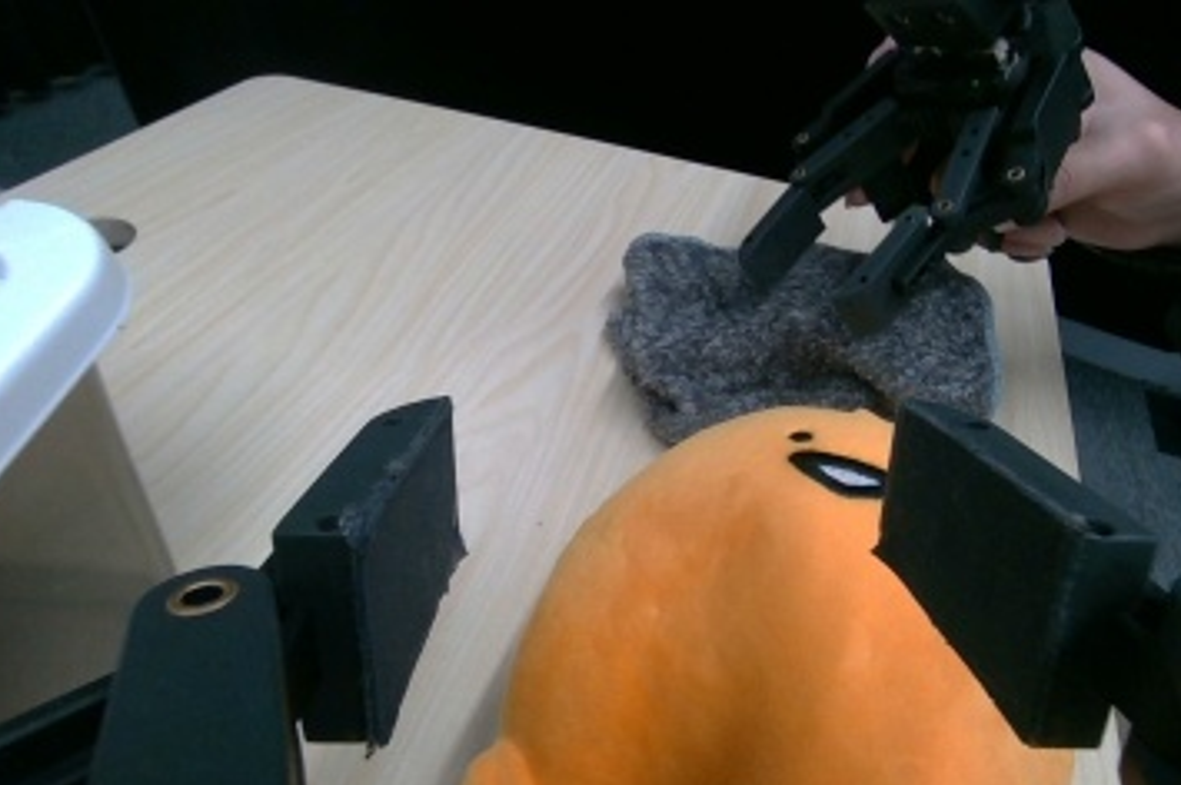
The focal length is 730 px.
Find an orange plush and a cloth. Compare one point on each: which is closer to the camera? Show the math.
Orange plush: at (740, 666), depth: about 13.5 cm
Cloth: at (730, 354), depth: about 31.0 cm
Depths: 13.5 < 31.0
Answer: orange plush
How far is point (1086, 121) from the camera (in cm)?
26.7
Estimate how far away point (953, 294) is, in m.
0.324
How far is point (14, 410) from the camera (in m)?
0.133
